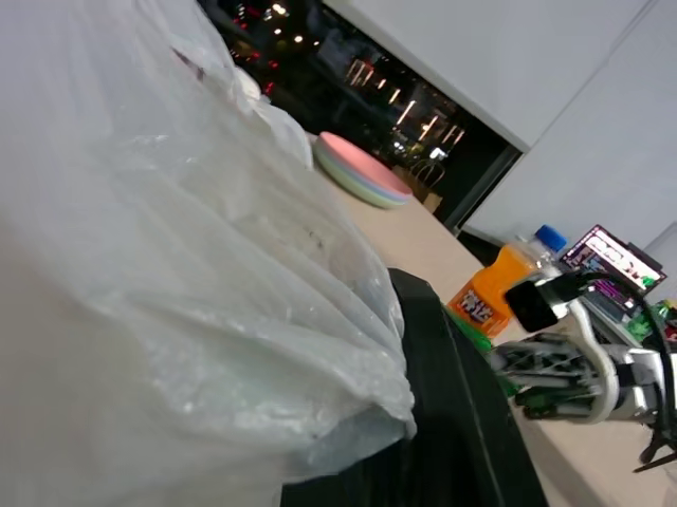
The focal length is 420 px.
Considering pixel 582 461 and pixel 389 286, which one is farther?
pixel 582 461

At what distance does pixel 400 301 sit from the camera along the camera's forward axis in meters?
0.071

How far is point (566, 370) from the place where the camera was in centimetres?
31.1

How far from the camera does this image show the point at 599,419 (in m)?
0.302

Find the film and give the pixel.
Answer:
(158, 263)

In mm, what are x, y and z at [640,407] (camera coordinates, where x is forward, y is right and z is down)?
(299, 218, 111)

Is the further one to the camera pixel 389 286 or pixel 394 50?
pixel 394 50

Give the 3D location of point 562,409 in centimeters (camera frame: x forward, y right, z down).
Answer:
(31.6, 17.0, 11.8)

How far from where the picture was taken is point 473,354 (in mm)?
64

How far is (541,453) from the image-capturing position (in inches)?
14.60

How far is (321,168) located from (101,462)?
657 mm

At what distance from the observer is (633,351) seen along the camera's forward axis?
0.316 meters

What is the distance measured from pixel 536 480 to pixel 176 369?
0.168ft

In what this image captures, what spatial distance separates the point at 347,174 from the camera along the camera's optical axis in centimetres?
66.4

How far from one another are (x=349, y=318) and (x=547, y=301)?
11.27 inches

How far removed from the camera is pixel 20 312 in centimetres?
7.2

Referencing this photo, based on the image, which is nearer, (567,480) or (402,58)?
(567,480)

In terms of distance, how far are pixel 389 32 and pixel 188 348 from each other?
99.3 centimetres
